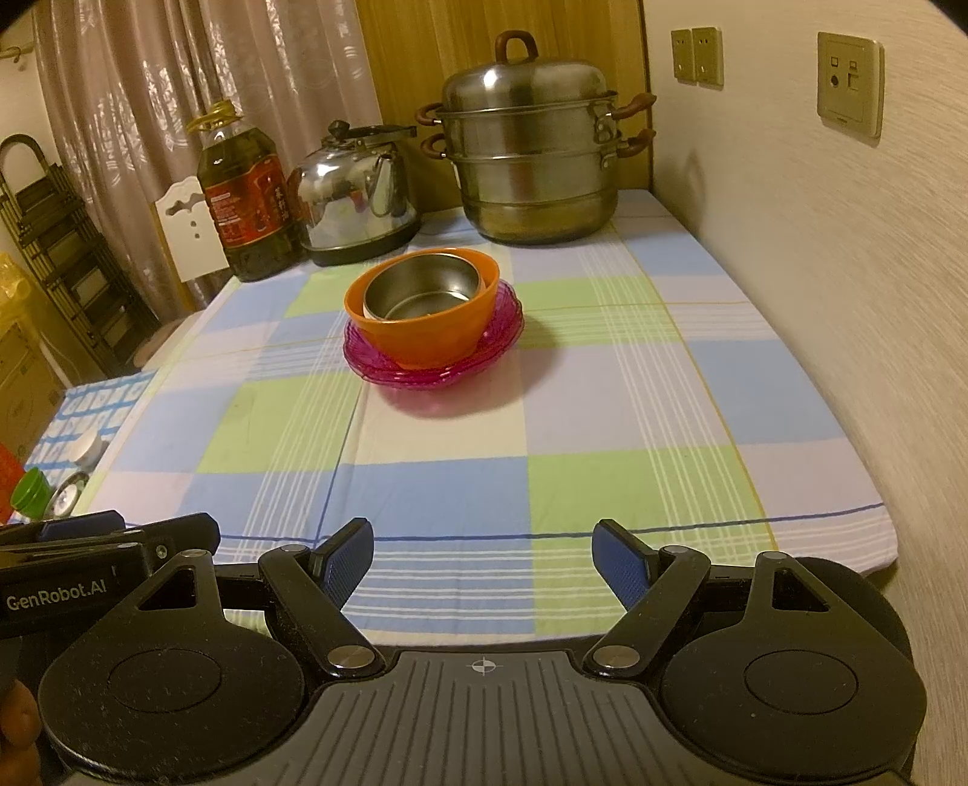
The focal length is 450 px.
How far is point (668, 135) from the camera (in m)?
0.65
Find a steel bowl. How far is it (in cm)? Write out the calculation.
Position in the image: (435, 282)
Edge pixels: (363, 299), (476, 270)
Apparent span = sqrt((476 - 363)^2 + (299 - 270)^2) = 117 px
Actual span ≈ 11.6 cm
Distance from the camera = focal length * actual span / apparent span = 450 * 11.6 / 117 = 44.6 cm
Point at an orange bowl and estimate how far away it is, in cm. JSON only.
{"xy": [438, 339], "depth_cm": 38.8}
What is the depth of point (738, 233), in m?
0.49
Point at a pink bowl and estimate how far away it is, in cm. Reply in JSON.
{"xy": [506, 326], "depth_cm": 42.5}
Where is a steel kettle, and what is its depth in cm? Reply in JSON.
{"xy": [354, 208], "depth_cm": 67.6}
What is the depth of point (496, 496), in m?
0.34
